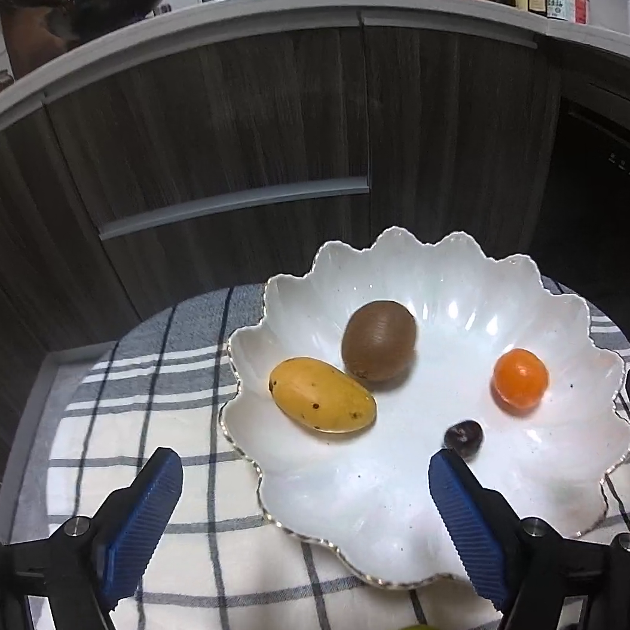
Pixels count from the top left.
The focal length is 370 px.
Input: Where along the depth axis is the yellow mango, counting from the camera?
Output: About 23.9 cm.
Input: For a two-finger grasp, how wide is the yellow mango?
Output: About 4.7 cm.
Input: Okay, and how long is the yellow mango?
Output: Around 8.0 cm, longest side.
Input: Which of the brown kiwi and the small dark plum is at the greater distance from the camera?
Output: The brown kiwi lies farther out.
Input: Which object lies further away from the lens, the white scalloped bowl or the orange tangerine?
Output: The orange tangerine is the farther one.
